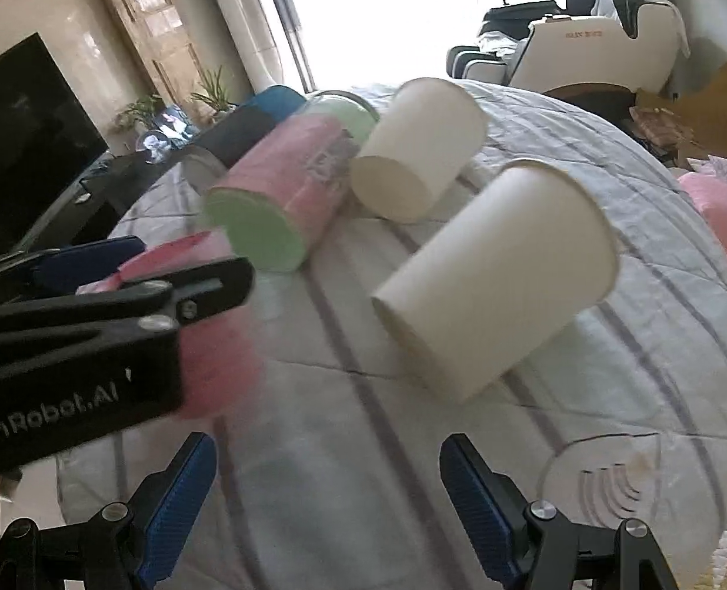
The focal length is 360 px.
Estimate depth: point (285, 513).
11.8 centimeters
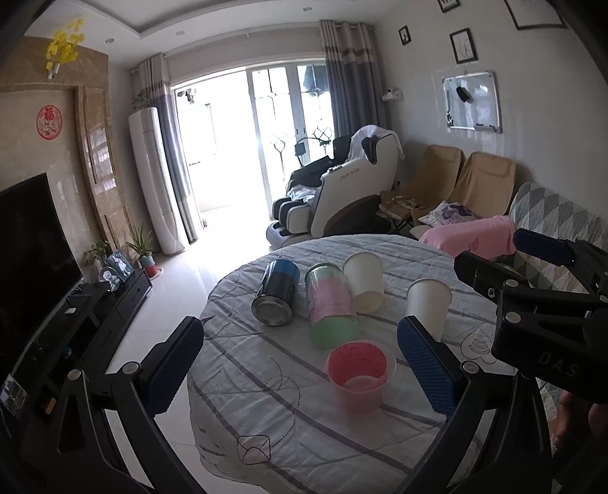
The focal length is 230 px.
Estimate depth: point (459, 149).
139.7 centimeters
